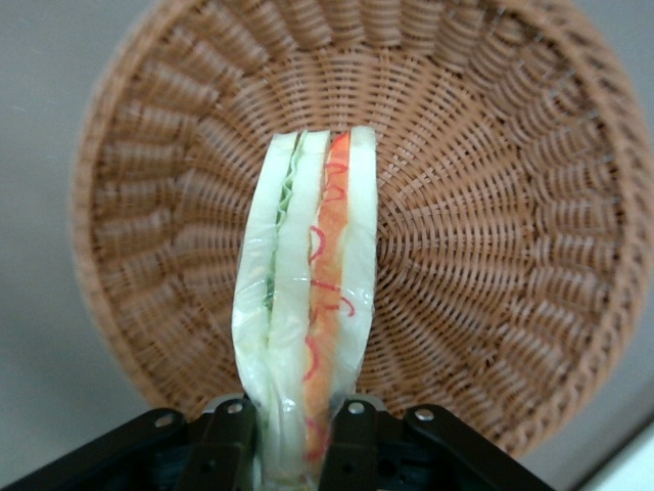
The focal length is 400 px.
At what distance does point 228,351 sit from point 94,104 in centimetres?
16.4

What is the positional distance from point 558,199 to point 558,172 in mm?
15

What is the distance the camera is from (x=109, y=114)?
198 mm

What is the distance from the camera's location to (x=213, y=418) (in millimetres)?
113

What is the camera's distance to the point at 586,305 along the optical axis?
19.9 centimetres

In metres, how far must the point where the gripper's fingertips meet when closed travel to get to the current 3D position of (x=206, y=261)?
0.121

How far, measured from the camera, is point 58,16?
245 millimetres

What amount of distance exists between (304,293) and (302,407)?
1.43 inches

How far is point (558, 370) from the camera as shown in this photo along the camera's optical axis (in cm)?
20.5

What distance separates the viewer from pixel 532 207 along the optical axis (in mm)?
223

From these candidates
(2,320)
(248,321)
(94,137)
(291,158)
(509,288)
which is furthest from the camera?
(2,320)

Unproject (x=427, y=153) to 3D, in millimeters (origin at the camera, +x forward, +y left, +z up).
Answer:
(224, -55, 55)

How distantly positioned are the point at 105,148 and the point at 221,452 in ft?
0.581

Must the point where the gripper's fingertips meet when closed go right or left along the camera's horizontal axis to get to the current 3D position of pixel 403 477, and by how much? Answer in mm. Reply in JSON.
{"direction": "right", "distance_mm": 32}

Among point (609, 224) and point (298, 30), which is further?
point (298, 30)

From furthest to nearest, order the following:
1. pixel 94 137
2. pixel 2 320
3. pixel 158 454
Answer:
pixel 2 320
pixel 94 137
pixel 158 454

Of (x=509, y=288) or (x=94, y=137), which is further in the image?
(x=509, y=288)

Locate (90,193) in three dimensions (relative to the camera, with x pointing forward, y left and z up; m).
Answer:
(0.209, 0.127, 0.030)

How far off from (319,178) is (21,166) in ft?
0.775

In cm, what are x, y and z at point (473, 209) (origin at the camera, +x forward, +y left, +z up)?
(22.5, -8.2, 2.4)

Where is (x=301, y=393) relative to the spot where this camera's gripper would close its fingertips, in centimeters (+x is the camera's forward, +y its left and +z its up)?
(-4.1, -0.4, 0.8)

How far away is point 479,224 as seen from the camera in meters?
0.227

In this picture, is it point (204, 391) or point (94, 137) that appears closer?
point (94, 137)

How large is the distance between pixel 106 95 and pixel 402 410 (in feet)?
0.801

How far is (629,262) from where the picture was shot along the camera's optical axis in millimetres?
181

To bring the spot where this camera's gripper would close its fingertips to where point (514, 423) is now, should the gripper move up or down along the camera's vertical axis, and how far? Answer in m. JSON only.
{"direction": "down", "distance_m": 0.041}

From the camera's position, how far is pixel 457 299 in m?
0.238
